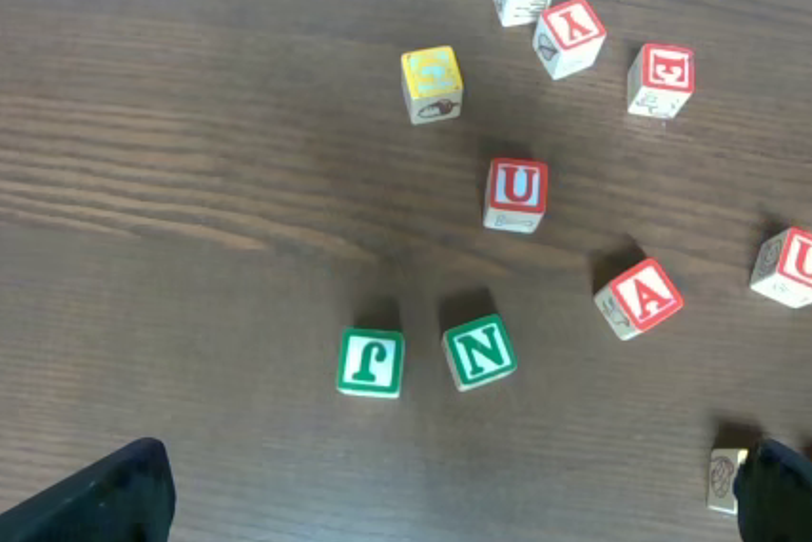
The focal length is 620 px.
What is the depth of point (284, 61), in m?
0.383
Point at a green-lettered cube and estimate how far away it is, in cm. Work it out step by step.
Position in the image: (371, 352)
Edge pixels: (367, 396), (373, 332)
Size in the image = sqrt((373 - 367)^2 + (396 - 332)^2) = 64 px
Physical size: about 3.1 cm
Distance from the camera = focal length * physical size / size in the image = 620 * 3.1 / 64 = 30.0 cm
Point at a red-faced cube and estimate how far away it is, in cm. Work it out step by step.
Position in the image: (638, 301)
Edge pixels: (622, 273), (654, 325)
Size in the image = sqrt((654 - 622)^2 + (325 - 273)^2) = 61 px
Physical size: about 3.1 cm
Distance from the camera = focal length * physical size / size in the image = 620 * 3.1 / 61 = 31.5 cm
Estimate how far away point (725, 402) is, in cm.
33.3
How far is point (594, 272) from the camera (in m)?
0.351
